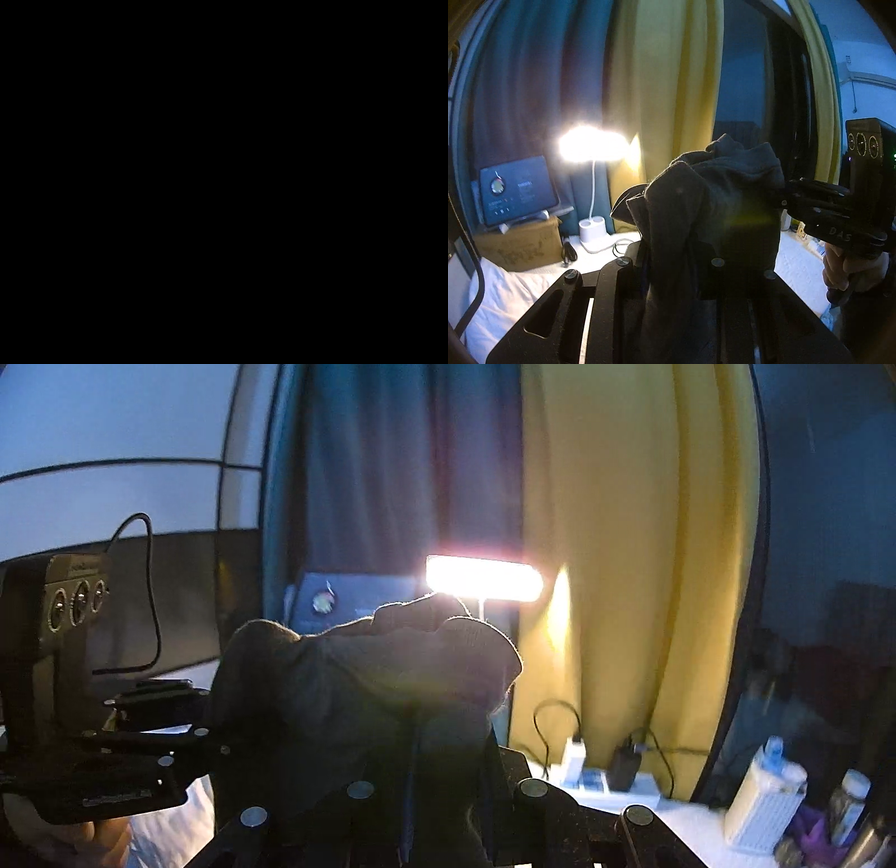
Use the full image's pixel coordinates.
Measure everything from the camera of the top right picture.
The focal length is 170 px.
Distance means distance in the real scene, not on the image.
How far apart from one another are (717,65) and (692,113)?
187 millimetres

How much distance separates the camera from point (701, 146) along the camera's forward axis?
0.550 metres

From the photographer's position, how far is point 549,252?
354mm

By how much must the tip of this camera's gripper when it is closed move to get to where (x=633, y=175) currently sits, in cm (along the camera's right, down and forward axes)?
(-11.2, -6.4, 37.7)

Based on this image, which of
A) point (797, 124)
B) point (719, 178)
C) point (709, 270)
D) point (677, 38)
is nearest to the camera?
point (709, 270)

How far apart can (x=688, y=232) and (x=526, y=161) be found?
506mm

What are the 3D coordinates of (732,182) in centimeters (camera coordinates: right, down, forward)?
(4.8, -0.2, 13.0)

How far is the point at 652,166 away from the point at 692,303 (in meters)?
0.481

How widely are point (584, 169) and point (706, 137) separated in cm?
38.5

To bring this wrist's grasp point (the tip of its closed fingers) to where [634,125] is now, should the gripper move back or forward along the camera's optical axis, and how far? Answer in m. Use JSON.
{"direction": "forward", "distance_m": 0.304}

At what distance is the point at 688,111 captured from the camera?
1.703 ft

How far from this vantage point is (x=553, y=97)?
32.7cm

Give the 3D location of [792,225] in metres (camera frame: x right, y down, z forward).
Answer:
(0.529, 0.176, 0.596)

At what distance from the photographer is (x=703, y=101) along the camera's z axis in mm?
499

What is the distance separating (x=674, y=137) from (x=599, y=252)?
0.445 meters

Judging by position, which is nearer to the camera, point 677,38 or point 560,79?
point 560,79

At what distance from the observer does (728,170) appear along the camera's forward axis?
12.7cm

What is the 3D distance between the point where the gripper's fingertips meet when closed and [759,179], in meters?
0.089

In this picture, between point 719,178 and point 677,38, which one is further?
point 677,38

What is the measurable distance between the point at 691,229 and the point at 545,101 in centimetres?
48.6

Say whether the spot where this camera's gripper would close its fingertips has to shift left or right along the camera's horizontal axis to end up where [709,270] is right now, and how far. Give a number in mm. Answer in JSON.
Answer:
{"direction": "right", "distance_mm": 18}

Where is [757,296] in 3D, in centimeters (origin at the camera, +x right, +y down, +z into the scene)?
(3.9, 5.0, 5.8)

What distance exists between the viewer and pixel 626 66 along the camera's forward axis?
0.363m

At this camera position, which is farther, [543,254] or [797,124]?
[797,124]

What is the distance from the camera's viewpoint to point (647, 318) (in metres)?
0.090

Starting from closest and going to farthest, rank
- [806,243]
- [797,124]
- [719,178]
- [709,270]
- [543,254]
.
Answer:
1. [709,270]
2. [719,178]
3. [543,254]
4. [806,243]
5. [797,124]

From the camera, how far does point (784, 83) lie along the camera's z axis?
0.867 m
